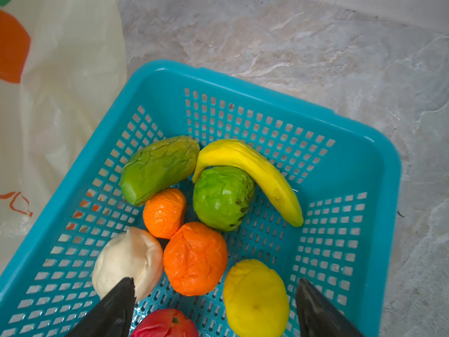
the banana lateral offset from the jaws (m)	0.043 right
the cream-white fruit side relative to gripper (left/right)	left
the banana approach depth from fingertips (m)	0.129
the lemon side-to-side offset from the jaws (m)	0.036 right
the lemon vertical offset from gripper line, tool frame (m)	0.078 down
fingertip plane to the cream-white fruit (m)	0.067
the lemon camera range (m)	0.168
